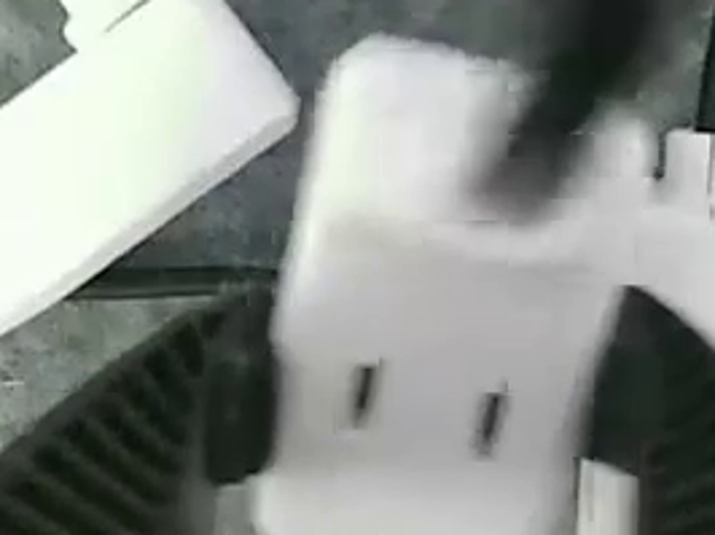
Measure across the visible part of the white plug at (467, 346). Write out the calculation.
True size ~ 3.1 cm
Opposite edges: (279, 297), (593, 379)
Apparent size = sqrt((593 - 279)**2 + (379 - 297)**2) = 325 px
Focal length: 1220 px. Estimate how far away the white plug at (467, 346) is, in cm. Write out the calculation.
Distance = focal length * true size / apparent size = 1220 * 3.1 / 325 = 11.6 cm
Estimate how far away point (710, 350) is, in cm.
11.6
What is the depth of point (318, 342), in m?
0.119
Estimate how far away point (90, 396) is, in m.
0.108
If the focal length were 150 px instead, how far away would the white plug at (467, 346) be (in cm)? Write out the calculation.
Distance = focal length * true size / apparent size = 150 * 3.1 / 325 = 1.4 cm
